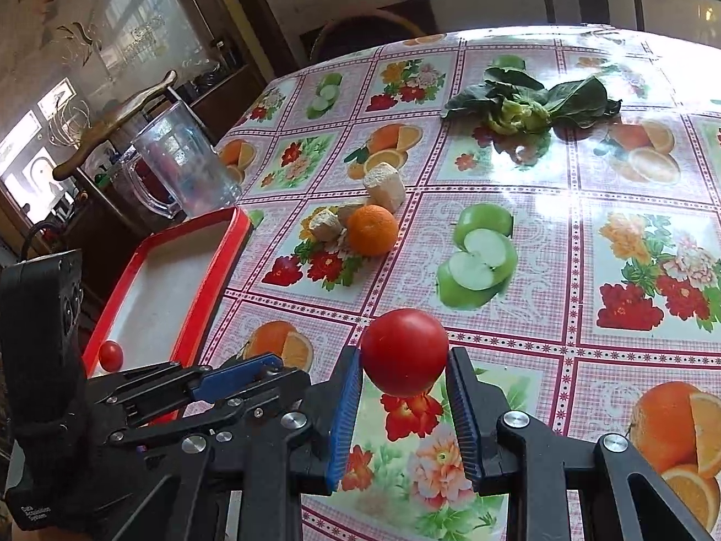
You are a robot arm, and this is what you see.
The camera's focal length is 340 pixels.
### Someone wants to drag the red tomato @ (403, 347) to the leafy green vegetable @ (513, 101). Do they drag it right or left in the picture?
right

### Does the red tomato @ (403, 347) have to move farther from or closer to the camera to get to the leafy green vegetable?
farther

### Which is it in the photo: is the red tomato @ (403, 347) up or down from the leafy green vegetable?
down

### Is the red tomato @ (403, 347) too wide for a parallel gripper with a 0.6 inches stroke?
yes

